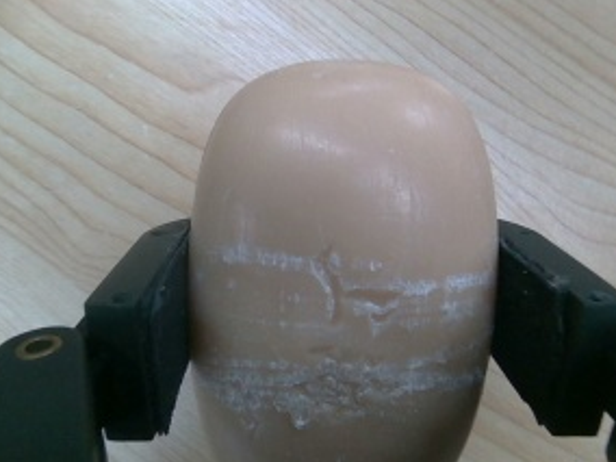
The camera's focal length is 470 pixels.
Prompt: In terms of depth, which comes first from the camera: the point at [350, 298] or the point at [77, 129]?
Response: The point at [350, 298]

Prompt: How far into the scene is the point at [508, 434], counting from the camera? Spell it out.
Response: Sixteen centimetres

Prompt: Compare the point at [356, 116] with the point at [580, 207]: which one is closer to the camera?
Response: The point at [356, 116]

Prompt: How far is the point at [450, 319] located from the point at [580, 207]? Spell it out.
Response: Ten centimetres

